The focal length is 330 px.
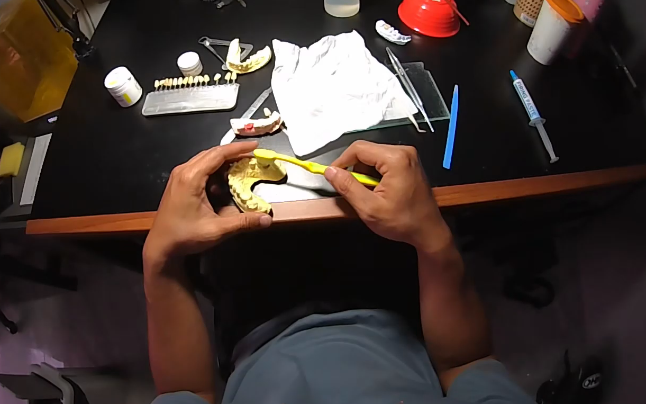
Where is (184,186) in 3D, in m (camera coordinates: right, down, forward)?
(-0.137, -0.015, 0.304)

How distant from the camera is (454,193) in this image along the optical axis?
0.367 meters

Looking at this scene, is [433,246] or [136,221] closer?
[433,246]

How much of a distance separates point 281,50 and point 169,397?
1.583ft

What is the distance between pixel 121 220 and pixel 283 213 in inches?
8.56

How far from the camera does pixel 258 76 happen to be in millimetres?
434

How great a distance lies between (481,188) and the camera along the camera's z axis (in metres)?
0.373

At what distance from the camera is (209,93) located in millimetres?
419

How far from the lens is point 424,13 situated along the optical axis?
0.453 metres

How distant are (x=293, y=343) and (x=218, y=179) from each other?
248mm

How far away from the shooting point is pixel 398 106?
0.401 metres

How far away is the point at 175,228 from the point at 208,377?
220 millimetres

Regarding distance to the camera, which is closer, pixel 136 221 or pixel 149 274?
pixel 149 274

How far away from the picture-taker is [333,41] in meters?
0.448

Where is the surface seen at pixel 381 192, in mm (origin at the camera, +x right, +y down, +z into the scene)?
(56, -8, 307)

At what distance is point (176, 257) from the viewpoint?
309mm

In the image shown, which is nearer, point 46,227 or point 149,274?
point 149,274

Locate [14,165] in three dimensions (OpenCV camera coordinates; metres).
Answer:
(-0.886, -0.100, 0.617)

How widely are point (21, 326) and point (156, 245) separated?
1.564 metres

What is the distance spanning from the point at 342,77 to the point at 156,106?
0.889 ft

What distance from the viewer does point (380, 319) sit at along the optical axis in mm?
474
